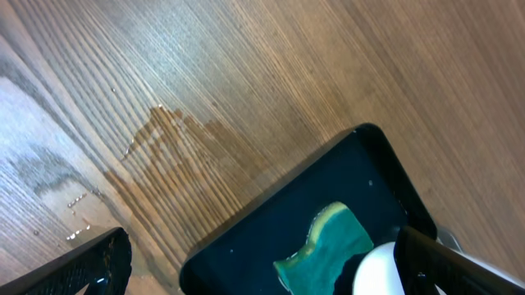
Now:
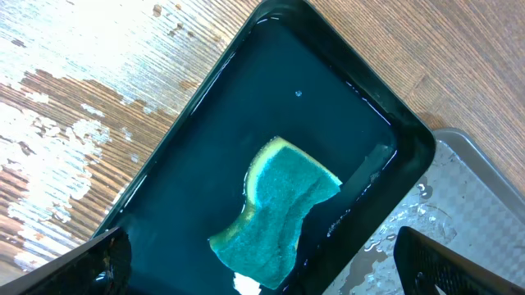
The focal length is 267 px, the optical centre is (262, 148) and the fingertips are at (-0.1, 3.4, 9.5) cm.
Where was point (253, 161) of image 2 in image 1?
[321, 213]
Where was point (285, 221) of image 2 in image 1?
[332, 262]
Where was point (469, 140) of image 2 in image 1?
[456, 241]
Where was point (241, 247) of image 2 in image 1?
[300, 274]
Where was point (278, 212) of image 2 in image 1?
[331, 253]
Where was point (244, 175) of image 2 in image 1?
[312, 221]
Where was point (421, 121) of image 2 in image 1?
[430, 215]
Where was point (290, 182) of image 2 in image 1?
[345, 233]
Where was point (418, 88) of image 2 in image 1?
[426, 196]
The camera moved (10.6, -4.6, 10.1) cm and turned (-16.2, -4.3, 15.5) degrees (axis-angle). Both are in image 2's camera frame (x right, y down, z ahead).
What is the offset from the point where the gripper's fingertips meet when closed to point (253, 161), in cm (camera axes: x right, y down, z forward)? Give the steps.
In image 1: (321, 213)
Lens distortion: small
Without the rotation = (321, 213) rotated by (16.2, 4.3, -15.5) degrees = (346, 117)
Shift in x = 346 - 253 = 93 px
Pixels from centre = 346 - 262 = 84 px
Depth = (focal length × move right - pixels from centre × move ahead) / shift = (267 × 10.6 - 84 × 10.1) / 93 = (2830.2 - 848.4) / 93 = 1981.8 / 93 = 21.3 cm
Right of the camera = (x - centre x) × depth / focal length = (253 - 262) × 21.3 / 267 = -0.7 cm
Down from the camera = (y - centre y) × depth / focal length = (161 - 148) × 21.3 / 267 = 1.0 cm
From the fingertips = (right, down, depth) - fingertips = (-0.7, 1.0, 21.3) - (-0.1, 3.4, 9.5) = (-0.6, -2.4, 11.8) cm
If I closed now, would that point be between the fingertips? no
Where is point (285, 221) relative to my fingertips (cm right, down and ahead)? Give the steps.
In image 1: (332, 262)
Lens distortion: small
Without the rotation = (332, 262) rotated by (16.2, 4.3, -15.5) degrees = (366, 159)
Shift in x = 366 - 285 = 81 px
Pixels from centre = 366 - 262 = 104 px
Depth = (focal length × move right - pixels from centre × move ahead) / shift = (267 × 10.6 - 104 × 10.1) / 81 = (2830.2 - 1050.4) / 81 = 1779.8 / 81 = 22.0 cm
Right of the camera = (x - centre x) × depth / focal length = (285 - 262) × 22.0 / 267 = 1.9 cm
Down from the camera = (y - centre y) × depth / focal length = (221 - 148) × 22.0 / 267 = 6.0 cm
From the fingertips = (right, down, depth) - fingertips = (1.9, 6.0, 22.0) - (-0.1, 3.4, 9.5) = (2.0, 2.6, 12.5) cm
If I closed now, would that point be between the fingertips? no
